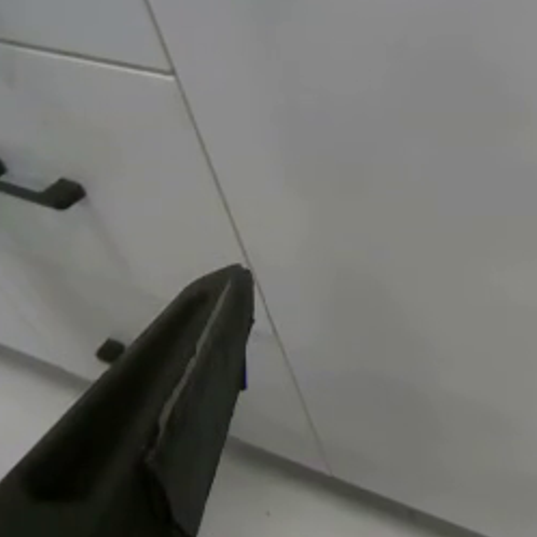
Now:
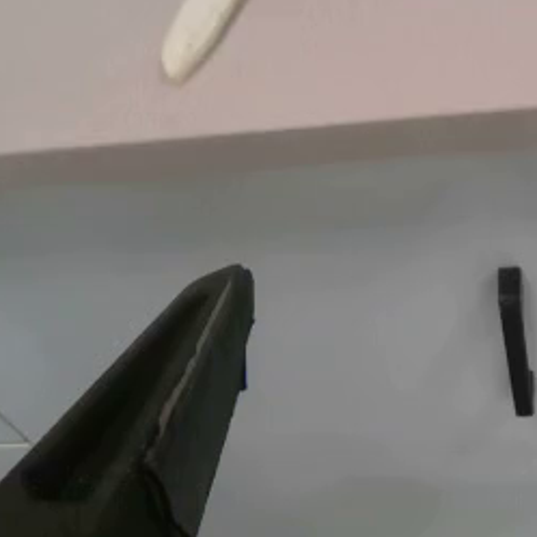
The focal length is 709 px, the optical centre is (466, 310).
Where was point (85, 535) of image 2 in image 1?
on the gripper
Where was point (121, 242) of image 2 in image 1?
out of view
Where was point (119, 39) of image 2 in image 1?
out of view
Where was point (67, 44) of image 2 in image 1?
out of view
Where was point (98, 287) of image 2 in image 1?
out of view
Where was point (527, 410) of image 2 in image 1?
out of view
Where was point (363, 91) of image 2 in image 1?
out of view
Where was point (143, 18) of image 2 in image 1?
out of view
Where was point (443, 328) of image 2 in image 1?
out of view
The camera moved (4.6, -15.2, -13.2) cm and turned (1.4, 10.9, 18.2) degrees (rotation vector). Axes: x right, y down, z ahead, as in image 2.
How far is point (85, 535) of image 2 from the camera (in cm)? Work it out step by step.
Same point in image 1: it moves with the camera, so can't triangulate
Estimated depth ~ 7.2 cm
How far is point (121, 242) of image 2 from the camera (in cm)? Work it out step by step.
Same point in image 1: out of view, so can't triangulate
Estimated depth ~ 35.6 cm
